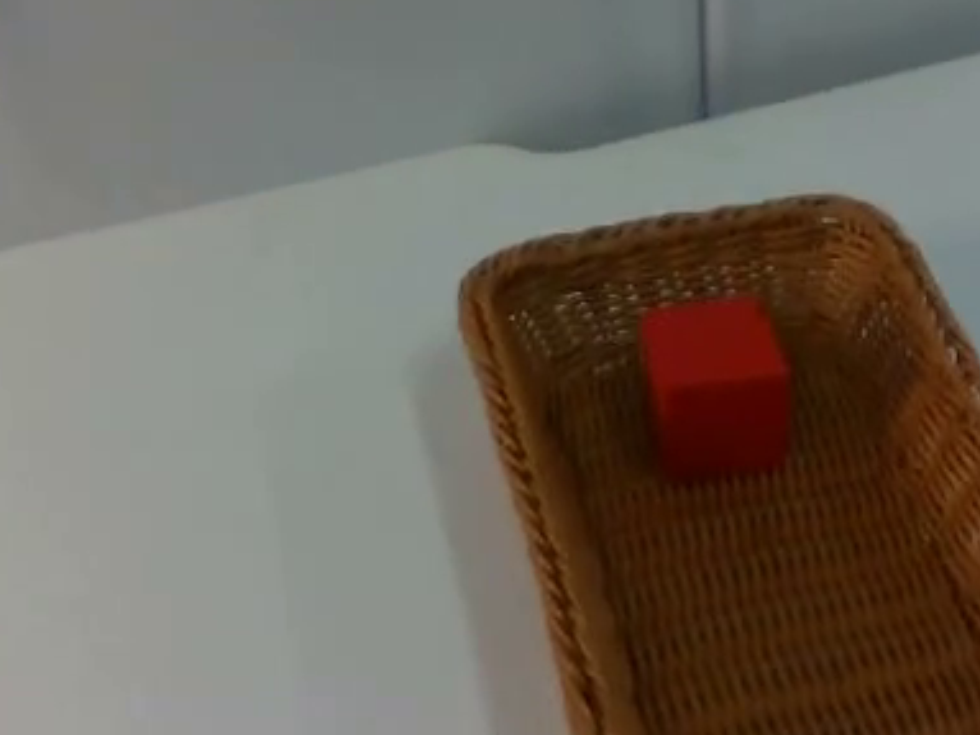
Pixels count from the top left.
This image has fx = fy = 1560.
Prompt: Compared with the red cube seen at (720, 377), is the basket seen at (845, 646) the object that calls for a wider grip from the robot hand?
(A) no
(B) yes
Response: B

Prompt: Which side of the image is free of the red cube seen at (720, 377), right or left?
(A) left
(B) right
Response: A

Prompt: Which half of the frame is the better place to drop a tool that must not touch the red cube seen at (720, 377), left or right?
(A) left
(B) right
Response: A

